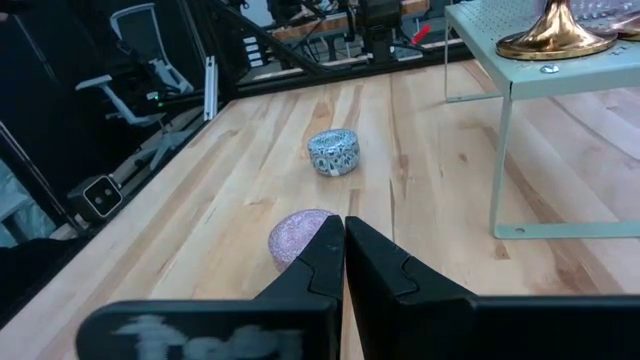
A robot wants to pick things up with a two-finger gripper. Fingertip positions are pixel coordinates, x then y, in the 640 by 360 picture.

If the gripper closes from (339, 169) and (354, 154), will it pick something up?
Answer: No

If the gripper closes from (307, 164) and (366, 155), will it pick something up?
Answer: Yes

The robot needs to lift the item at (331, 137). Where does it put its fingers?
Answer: [[304, 167], [368, 152]]

